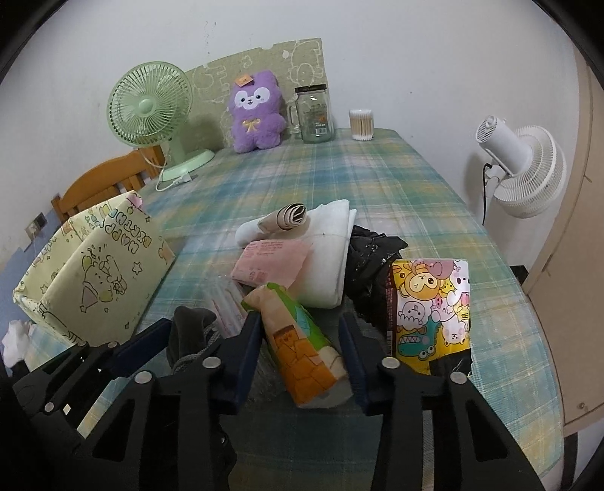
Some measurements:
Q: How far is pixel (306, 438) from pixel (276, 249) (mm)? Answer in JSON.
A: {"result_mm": 133}
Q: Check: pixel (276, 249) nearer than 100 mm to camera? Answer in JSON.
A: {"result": false}
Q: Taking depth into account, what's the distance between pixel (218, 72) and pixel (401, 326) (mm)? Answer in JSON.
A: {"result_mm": 710}
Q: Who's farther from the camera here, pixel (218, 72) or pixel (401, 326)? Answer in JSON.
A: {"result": "pixel (218, 72)"}
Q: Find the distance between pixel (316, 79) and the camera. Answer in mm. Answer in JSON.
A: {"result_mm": 473}
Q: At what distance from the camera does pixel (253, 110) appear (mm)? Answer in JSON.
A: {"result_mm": 462}
